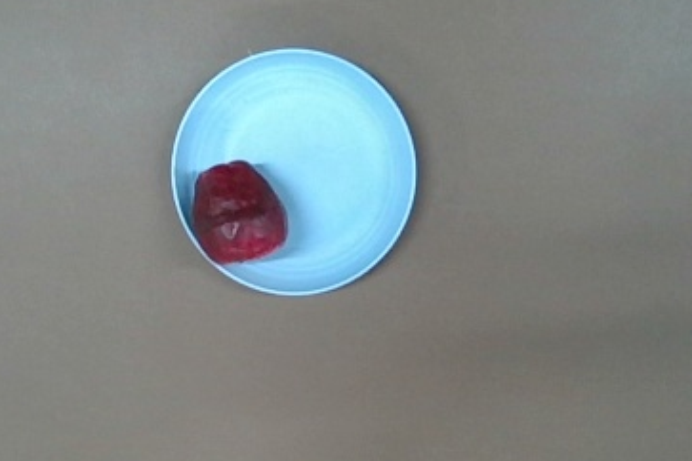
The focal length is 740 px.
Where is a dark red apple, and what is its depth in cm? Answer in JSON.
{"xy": [241, 225], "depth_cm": 56.9}
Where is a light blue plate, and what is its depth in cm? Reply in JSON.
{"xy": [304, 115], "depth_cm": 60.9}
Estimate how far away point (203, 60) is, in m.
0.611
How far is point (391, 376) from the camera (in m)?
0.641
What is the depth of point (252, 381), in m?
0.651
